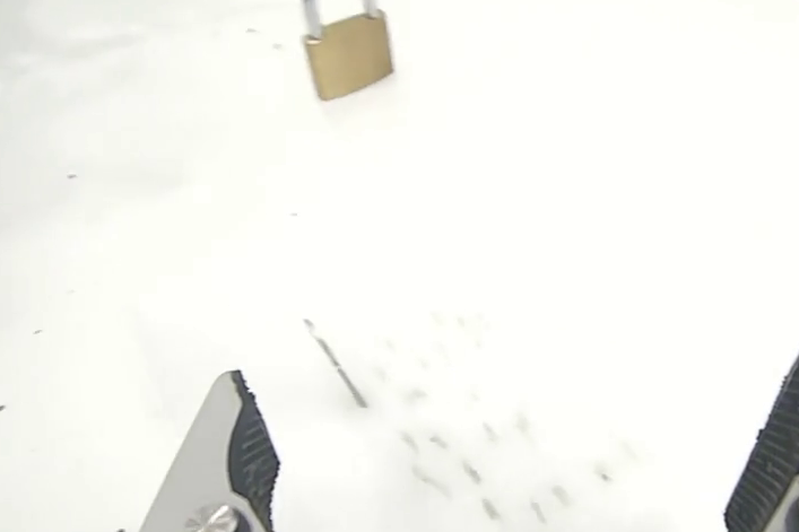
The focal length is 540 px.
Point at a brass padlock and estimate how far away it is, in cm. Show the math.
Position in the image: (349, 53)
Endpoints: (307, 34), (383, 13)
Size in pixels = √((383 − 307)² + (34 − 13)²) = 79 px
Actual size ≈ 4.1 cm
Depth = focal length × actual size / size in pixels = 540 × 4.1 / 79 = 28.0 cm
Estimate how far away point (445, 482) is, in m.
0.182
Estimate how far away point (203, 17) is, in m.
0.319
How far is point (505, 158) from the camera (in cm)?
26.4
